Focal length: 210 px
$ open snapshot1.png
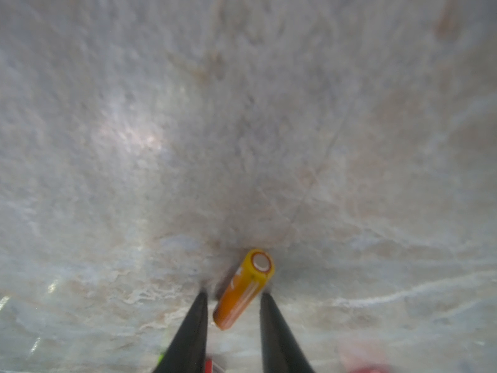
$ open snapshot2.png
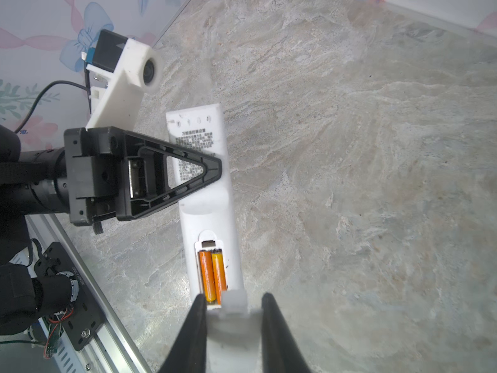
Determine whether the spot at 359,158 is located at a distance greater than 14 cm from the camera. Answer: Yep.
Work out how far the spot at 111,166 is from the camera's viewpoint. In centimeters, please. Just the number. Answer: 15.2
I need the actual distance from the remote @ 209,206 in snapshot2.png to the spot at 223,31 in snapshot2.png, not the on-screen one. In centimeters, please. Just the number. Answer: 44.2
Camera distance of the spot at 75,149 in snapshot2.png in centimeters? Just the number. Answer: 13.5
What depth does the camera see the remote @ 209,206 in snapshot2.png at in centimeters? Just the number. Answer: 17.6
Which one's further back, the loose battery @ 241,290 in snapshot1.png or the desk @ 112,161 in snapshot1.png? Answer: loose battery
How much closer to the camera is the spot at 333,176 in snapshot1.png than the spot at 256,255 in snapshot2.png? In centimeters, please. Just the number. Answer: 28.0
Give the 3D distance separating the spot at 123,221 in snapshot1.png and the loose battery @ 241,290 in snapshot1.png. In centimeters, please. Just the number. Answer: 4.7
